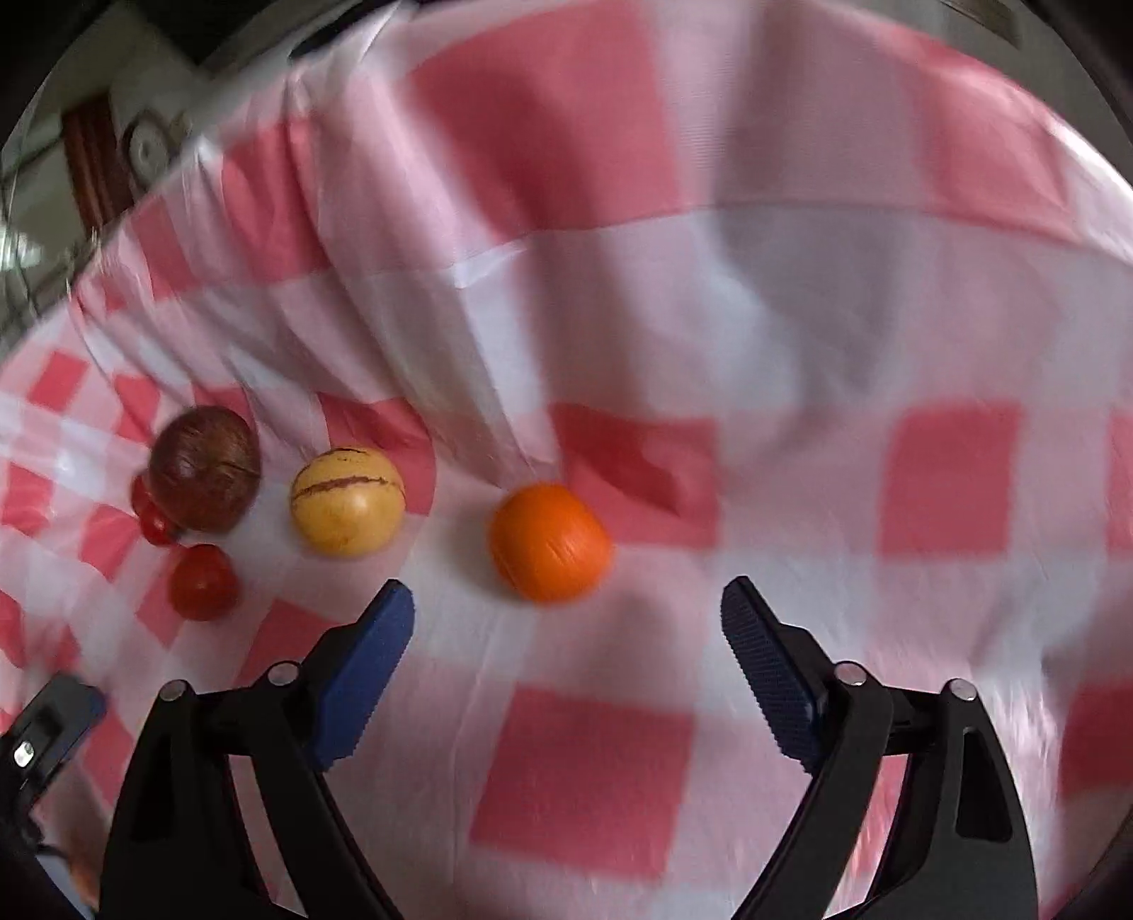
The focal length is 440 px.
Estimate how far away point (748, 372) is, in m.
0.107
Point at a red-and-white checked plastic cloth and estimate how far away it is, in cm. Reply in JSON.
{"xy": [777, 276], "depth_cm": 8.7}
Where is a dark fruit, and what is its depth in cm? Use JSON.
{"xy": [206, 455], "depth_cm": 15.2}
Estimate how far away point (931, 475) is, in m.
0.104
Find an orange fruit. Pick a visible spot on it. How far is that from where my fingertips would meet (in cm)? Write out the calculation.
Where the fingertips would meet: at (571, 591), depth ~ 12.9 cm
Orange fruit: at (549, 544), depth ~ 12.4 cm
Forward = object depth - fingertip depth = 12.4 - 12.9 = -0.5 cm
Right of the fingertips ~ -0.6 cm
Down from the fingertips ~ -1.5 cm
Straight-line distance = sqrt(forward**2 + right**2 + down**2) = sqrt((-0.5)**2 + (-0.6)**2 + (-1.5)**2) = 1.7 cm
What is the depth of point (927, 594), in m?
0.109
